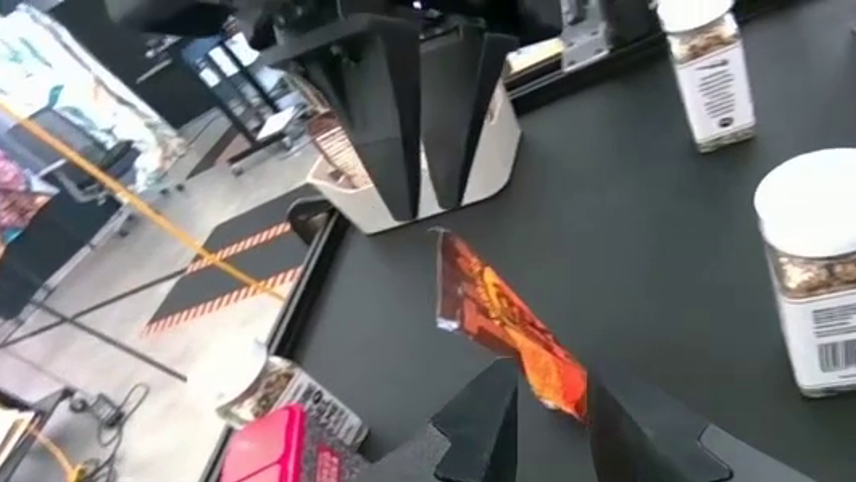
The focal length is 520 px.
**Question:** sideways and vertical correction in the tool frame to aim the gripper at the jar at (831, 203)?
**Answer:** right 10.1 centimeters / up 2.4 centimeters

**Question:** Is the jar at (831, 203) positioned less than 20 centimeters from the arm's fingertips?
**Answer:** yep

